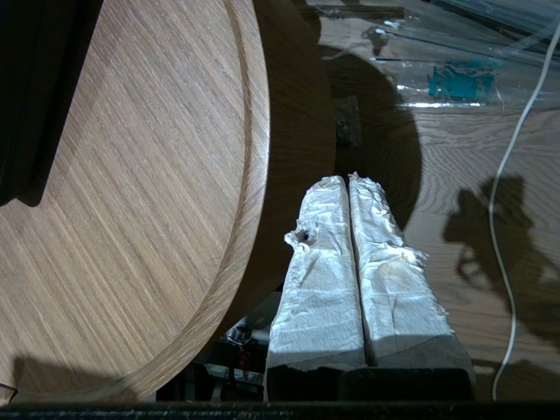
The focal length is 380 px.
<question>How far away does point (471, 65) sit from the point where this was shot?
A: 24.2 cm B: 36.8 cm C: 55.8 cm D: 15.9 cm</question>
<answer>C: 55.8 cm</answer>
<question>Tell which is farther away: point (519, 349) or point (65, 314).
A: point (65, 314) B: point (519, 349)</question>
<answer>B: point (519, 349)</answer>
<question>How much distance separates the camera from point (507, 335)?
A: 72.5 cm B: 23.5 cm C: 49.8 cm D: 34.2 cm</question>
<answer>A: 72.5 cm</answer>
<question>I'd like the distance from the camera to point (122, 76).
A: 46.9 cm B: 22.5 cm</question>
<answer>B: 22.5 cm</answer>
<question>How far does the camera sit from point (390, 233)?
A: 9.4 cm B: 5.2 cm C: 17.3 cm</question>
<answer>A: 9.4 cm</answer>
<question>how far away is point (354, 294) from the camera in this shot
A: 5.2 cm B: 8.0 cm C: 12.3 cm D: 19.1 cm</question>
<answer>B: 8.0 cm</answer>
